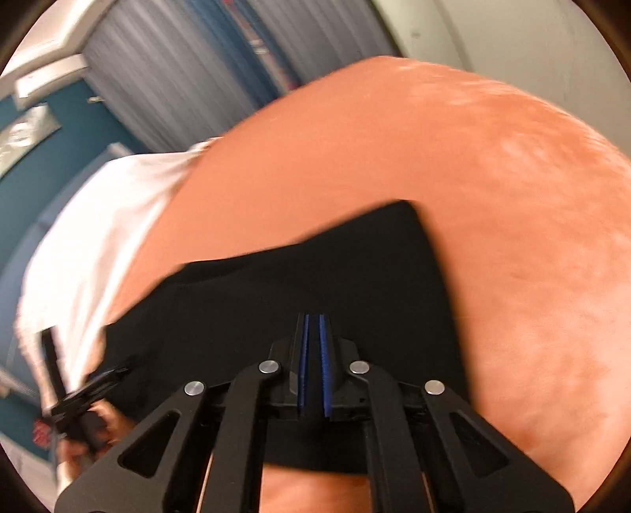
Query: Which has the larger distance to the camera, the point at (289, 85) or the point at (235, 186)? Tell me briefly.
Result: the point at (289, 85)
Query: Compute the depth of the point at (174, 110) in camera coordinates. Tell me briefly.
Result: That's 1.63 m.
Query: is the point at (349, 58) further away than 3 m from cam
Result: Nope
